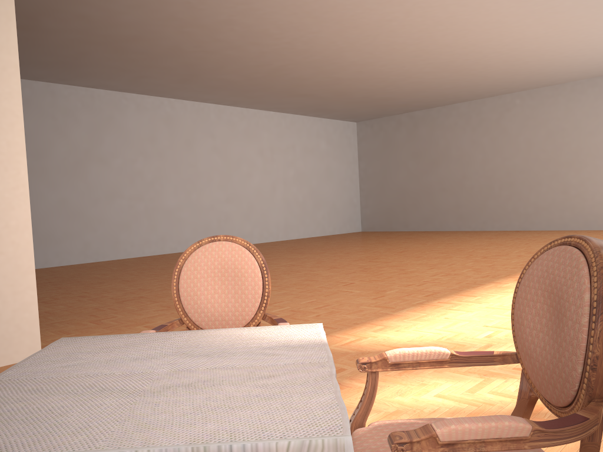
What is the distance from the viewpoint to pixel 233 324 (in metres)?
2.01

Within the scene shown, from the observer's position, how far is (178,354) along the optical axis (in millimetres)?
1291

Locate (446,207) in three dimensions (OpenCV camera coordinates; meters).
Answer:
(4.68, -0.80, 16.83)

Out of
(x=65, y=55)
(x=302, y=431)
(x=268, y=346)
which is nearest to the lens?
(x=302, y=431)

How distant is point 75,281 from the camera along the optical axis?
861 cm

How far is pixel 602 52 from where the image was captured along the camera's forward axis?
11184mm

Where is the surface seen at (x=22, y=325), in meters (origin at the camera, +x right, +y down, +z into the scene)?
(-2.04, 0.68, 3.83)

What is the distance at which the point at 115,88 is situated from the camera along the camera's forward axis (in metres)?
12.2

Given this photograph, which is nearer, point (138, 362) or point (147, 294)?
point (138, 362)

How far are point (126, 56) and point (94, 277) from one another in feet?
13.6

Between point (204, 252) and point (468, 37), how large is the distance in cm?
921

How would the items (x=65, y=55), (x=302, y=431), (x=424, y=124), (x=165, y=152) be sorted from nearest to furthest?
(x=302, y=431) < (x=65, y=55) < (x=165, y=152) < (x=424, y=124)

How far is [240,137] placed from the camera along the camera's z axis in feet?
49.8

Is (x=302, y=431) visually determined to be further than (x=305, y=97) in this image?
No

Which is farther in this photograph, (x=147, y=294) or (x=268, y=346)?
(x=147, y=294)

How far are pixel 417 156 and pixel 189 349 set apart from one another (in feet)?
55.3

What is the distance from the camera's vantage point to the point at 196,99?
13756 mm

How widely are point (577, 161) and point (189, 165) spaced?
1042cm

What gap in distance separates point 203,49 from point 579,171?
411 inches

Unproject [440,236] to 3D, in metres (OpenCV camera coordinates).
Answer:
(3.83, 0.13, 14.42)

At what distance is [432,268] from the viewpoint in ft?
25.7

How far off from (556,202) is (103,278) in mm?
12002

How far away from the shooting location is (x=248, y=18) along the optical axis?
8141 mm
